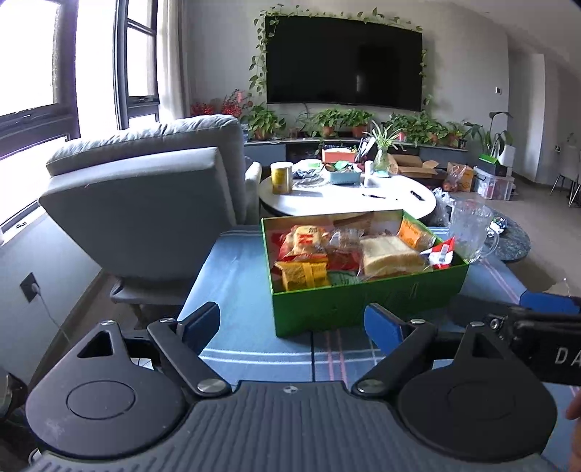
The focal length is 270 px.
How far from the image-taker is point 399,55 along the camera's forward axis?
2.061 metres

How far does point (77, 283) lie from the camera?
971 mm

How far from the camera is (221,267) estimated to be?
1.487ft

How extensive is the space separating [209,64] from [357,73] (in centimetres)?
140.0

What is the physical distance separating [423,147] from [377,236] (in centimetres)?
247.3

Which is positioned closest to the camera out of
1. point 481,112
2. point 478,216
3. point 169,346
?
point 169,346

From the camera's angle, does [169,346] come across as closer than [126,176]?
Yes

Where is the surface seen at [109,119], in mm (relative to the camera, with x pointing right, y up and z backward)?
(-1181, 803, -1363)

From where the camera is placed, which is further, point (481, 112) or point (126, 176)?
point (481, 112)

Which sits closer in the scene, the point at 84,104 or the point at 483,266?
the point at 483,266

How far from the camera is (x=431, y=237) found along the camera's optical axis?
1.256ft

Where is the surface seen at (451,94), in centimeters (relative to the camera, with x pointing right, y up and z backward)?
(178.4, 162.9, -227.6)

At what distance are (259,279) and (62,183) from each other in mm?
567

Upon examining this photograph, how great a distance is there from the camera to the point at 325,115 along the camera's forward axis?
7.476 feet

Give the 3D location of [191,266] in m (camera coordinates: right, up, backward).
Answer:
(-0.306, -0.074, -0.804)

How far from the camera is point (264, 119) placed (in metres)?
2.218

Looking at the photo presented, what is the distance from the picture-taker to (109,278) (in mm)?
1243

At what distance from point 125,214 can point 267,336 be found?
1.641ft

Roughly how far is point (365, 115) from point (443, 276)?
238.8cm

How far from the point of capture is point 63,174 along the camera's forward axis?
512mm

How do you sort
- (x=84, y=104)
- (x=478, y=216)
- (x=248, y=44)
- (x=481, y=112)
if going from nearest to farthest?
(x=478, y=216), (x=84, y=104), (x=248, y=44), (x=481, y=112)

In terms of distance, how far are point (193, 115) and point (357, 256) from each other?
2379 millimetres

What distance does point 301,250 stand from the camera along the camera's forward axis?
34.7 centimetres
